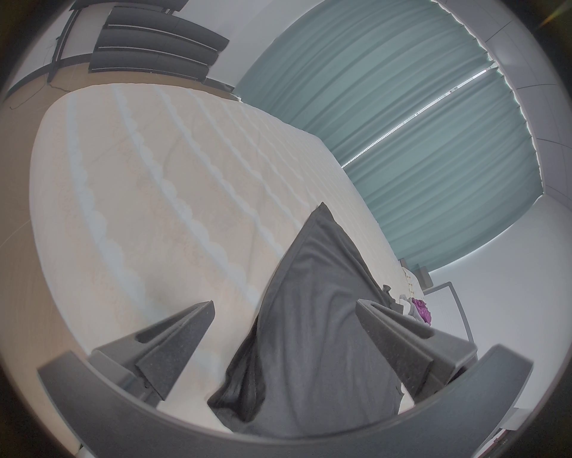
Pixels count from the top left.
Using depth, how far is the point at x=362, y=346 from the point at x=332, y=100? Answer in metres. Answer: About 1.780 m apart.
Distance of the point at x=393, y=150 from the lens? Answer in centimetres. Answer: Estimated at 116.0 cm.
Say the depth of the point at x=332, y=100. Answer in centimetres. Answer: It's about 119.2 cm away.
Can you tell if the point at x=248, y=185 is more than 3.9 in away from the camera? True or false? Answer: True.
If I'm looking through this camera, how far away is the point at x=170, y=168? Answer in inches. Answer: 5.7 in.
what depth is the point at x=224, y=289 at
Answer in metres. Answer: I'd estimate 0.134 m.
